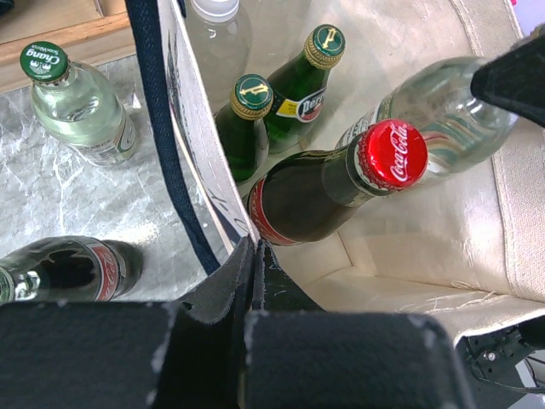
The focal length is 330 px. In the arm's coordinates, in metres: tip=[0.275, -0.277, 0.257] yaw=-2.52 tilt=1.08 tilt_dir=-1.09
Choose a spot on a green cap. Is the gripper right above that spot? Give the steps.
Green cap: at (44, 61)
Where the gripper would land: (213, 259)
Offset right in the picture: about -0.124 m
Offset up in the picture: about 0.117 m
Picture right, in the arm's axes = (cos(yaw), sin(yaw)) = (cos(-2.52), sin(-2.52)) = (-0.813, -0.582)
Picture up, in the arm's axes = (-sin(yaw), cos(yaw)) = (0.582, -0.813)
Move = offset right * picture right + offset up * picture up = -0.124 * (-0.813, -0.582) + 0.117 * (0.582, -0.813) = (0.169, -0.023) m
New position = tip + move = (0.275, -0.277) + (0.169, -0.023) = (0.444, -0.300) m
Distance to move = sqrt(0.169^2 + (-0.023)^2) = 0.171 m
Lined up (within 0.02 m)? 0.171 >= 0.02, so no
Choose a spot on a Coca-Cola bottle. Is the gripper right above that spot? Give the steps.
Coca-Cola bottle: at (312, 191)
Where the gripper would land: (213, 259)
Offset right in the picture: about 0.031 m
Offset up in the picture: about 0.029 m
Picture right, in the arm's axes = (cos(yaw), sin(yaw)) = (cos(-2.52), sin(-2.52)) = (-0.813, -0.582)
Picture up, in the arm's axes = (-sin(yaw), cos(yaw)) = (0.582, -0.813)
Move = offset right * picture right + offset up * picture up = 0.031 * (-0.813, -0.582) + 0.029 * (0.582, -0.813) = (-0.008, -0.042) m
New position = tip + move = (0.275, -0.277) + (-0.008, -0.042) = (0.267, -0.319) m
Distance to move = sqrt((-0.008)^2 + (-0.042)^2) = 0.043 m
Lined up (within 0.02 m)? 0.043 >= 0.02, so no
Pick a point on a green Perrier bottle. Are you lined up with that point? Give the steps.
Green Perrier bottle: at (298, 83)
Where the gripper would land: (213, 259)
Offset right in the picture: about 0.052 m
Offset up in the picture: about 0.141 m
Picture right, in the arm's axes = (cos(yaw), sin(yaw)) = (cos(-2.52), sin(-2.52)) = (-0.813, -0.582)
Picture up, in the arm's axes = (-sin(yaw), cos(yaw)) = (0.582, -0.813)
Move = offset right * picture right + offset up * picture up = 0.052 * (-0.813, -0.582) + 0.141 * (0.582, -0.813) = (0.040, -0.145) m
New position = tip + move = (0.275, -0.277) + (0.040, -0.145) = (0.315, -0.422) m
Distance to move = sqrt(0.040^2 + (-0.145)^2) = 0.150 m
Lined up (within 0.02 m)? 0.150 >= 0.02, so no
